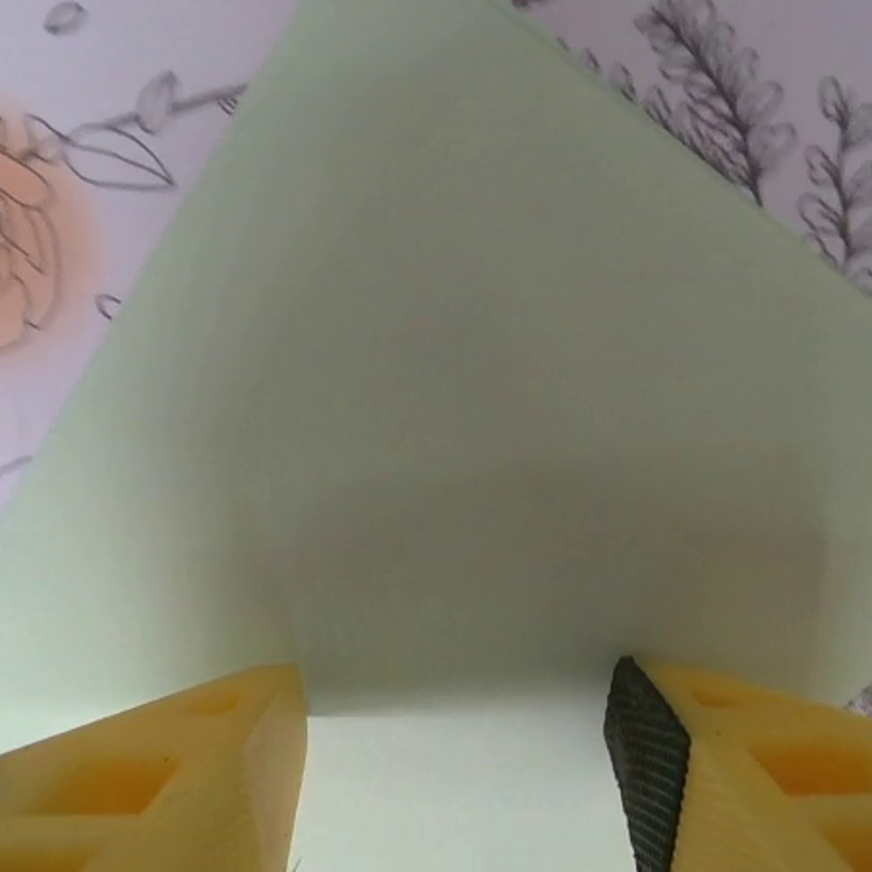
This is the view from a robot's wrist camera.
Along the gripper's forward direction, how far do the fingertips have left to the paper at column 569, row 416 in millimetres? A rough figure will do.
5 millimetres
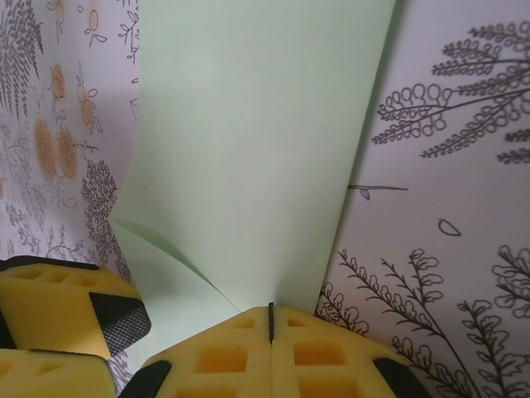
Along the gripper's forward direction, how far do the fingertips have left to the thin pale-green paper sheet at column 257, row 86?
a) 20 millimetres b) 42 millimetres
a
